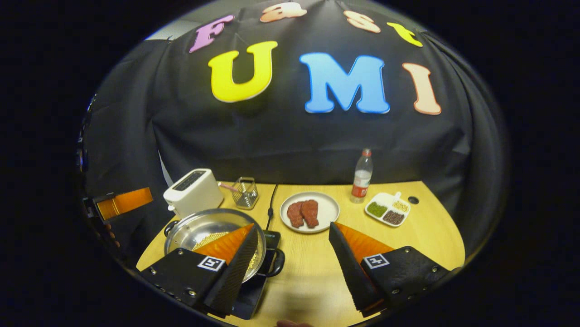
* **straight-line distance the spot at (x=287, y=234) to the spot at (x=202, y=166) (m):** 0.537
* **lens-to-spot at (x=202, y=166) distance (m):** 0.631
* **estimated depth of the spot at (x=203, y=257) (m):** 0.062
* **depth reading for the spot at (x=287, y=234) (m):** 0.418
* **measured distance the spot at (x=391, y=141) to the spot at (x=203, y=257) (m):** 0.686
